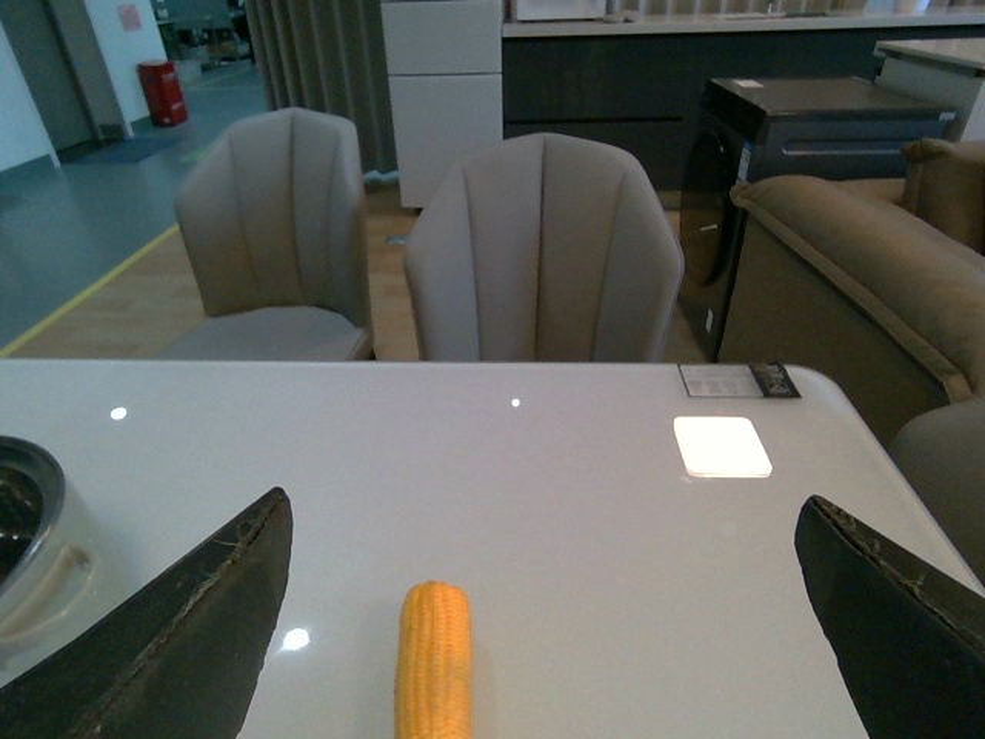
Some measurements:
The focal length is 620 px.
<question>What's the sideways correction so the jaws line up with the corn? No need to be exact. Reply in plain English.</question>
<answer>The off-center distance of the corn from the gripper centerline is 45 millimetres left.</answer>
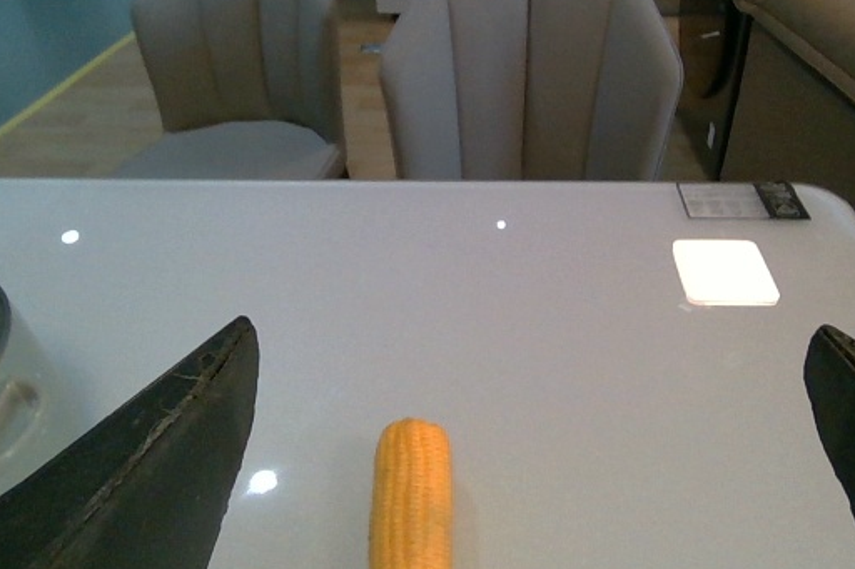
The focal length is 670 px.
<question>What's the sideways correction so the jaws line up with the corn? No need to be exact. Reply in plain English.</question>
<answer>The off-center distance of the corn from the gripper centerline is 46 millimetres left.</answer>
